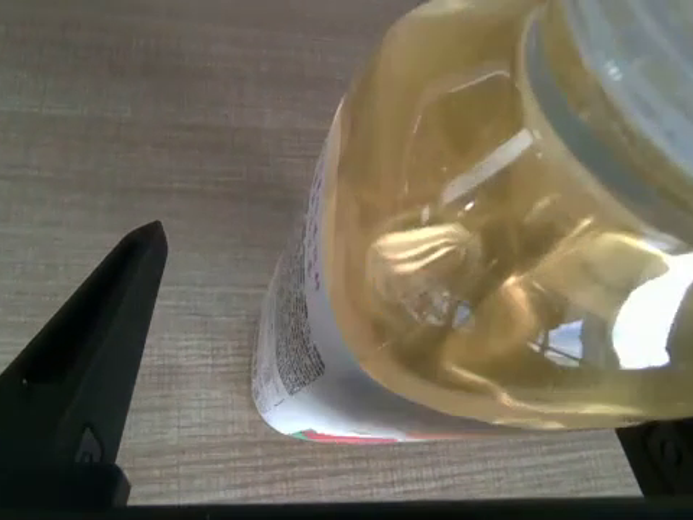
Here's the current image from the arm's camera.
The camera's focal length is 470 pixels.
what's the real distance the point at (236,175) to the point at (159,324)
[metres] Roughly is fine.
Roughly 0.07 metres
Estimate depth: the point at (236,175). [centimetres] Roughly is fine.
Roughly 20 centimetres
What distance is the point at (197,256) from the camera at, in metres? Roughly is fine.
Roughly 0.18 metres
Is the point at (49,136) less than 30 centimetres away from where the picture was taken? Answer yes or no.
Yes
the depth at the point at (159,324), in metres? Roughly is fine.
Roughly 0.17 metres
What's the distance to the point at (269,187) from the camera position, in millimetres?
Roughly 201 millimetres
